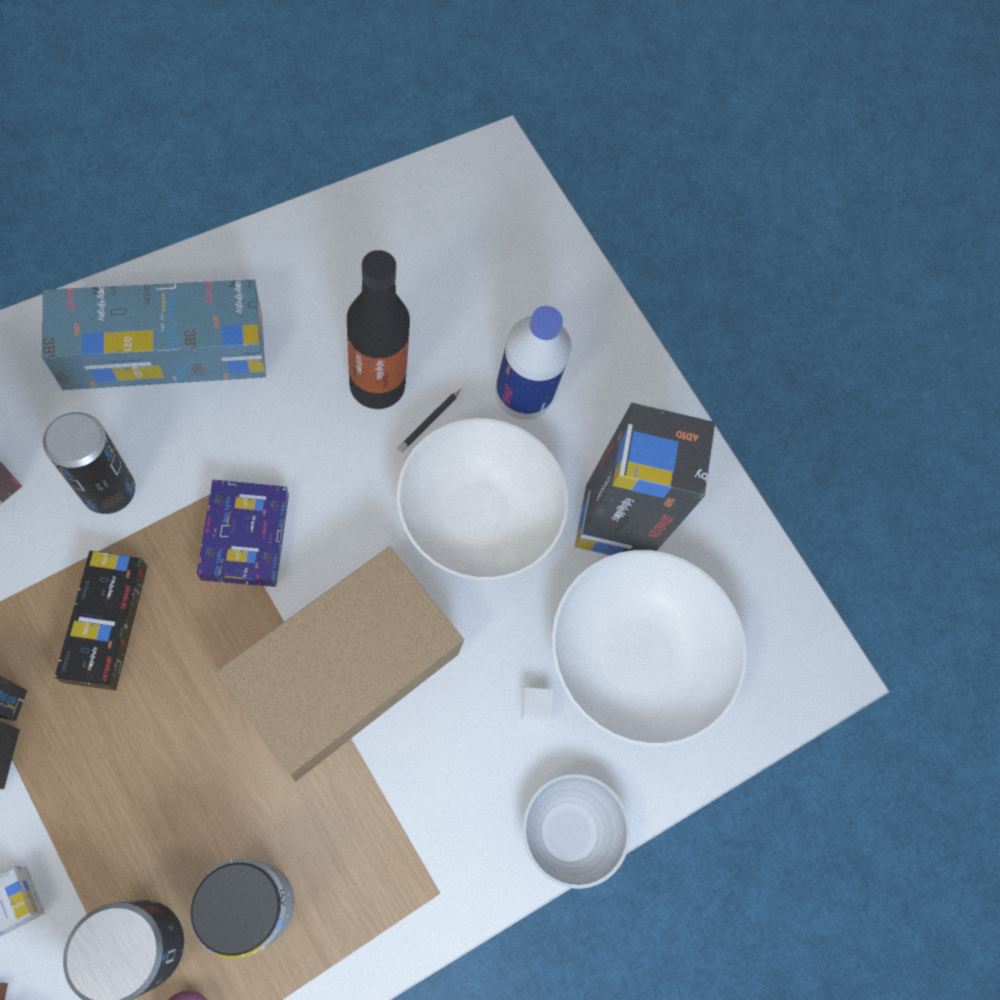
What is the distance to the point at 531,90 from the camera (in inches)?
93.67

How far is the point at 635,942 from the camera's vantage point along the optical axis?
5.848 feet

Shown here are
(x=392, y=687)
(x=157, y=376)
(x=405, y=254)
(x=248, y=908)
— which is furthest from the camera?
(x=405, y=254)

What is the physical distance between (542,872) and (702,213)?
5.739 feet

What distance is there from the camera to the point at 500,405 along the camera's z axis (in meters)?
1.11

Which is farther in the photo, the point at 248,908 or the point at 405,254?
the point at 405,254

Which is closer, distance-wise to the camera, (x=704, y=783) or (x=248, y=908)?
(x=248, y=908)

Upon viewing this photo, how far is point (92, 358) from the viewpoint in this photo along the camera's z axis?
101.2 cm

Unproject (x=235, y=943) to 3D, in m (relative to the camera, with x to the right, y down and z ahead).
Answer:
(-0.202, 0.339, 0.794)

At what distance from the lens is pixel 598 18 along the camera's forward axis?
8.123 feet

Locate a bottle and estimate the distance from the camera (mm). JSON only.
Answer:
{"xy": [378, 335], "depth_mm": 960}

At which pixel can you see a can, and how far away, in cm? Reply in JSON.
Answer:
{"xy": [123, 950], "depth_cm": 80.1}

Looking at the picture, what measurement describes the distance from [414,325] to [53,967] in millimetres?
704

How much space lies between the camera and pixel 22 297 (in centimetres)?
205.7

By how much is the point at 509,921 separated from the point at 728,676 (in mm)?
307

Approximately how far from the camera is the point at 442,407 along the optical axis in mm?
1102

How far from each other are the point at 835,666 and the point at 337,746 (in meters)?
0.51

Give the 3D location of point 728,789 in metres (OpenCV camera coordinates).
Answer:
(0.222, 0.281, 1.008)

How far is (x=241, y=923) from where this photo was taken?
31.45 inches
